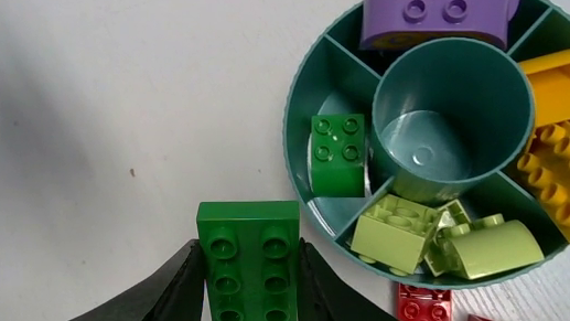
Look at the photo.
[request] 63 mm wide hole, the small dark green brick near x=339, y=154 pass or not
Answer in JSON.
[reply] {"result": true}
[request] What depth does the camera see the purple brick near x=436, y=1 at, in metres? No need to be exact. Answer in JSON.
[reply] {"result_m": 0.18}
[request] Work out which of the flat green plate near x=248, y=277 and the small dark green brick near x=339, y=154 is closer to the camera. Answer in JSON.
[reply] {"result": "flat green plate"}
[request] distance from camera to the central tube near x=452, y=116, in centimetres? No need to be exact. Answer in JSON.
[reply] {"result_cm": 25}
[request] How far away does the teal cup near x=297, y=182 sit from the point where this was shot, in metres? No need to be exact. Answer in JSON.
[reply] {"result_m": 0.22}
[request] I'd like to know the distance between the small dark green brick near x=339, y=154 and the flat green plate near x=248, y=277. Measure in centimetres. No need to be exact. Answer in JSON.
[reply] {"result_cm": 13}
